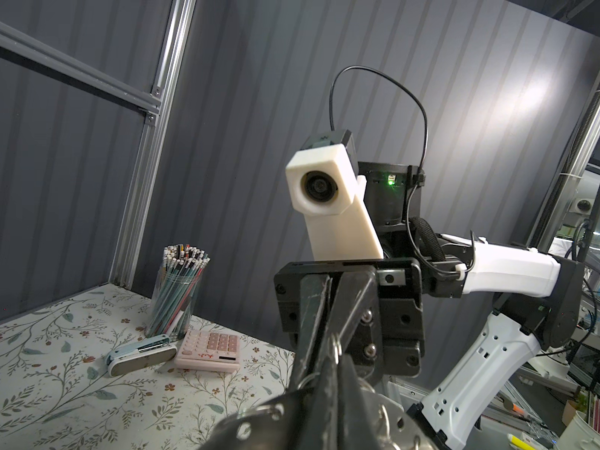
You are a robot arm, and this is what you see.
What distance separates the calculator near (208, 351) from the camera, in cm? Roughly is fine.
Approx. 54 cm
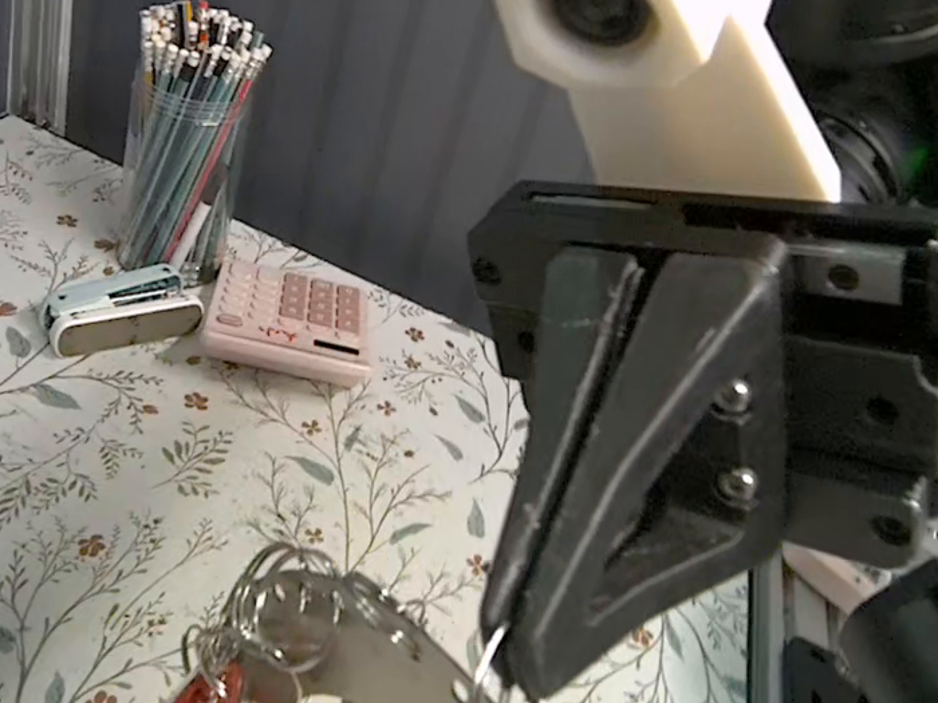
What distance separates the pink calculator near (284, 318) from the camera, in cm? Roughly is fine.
Approx. 66 cm
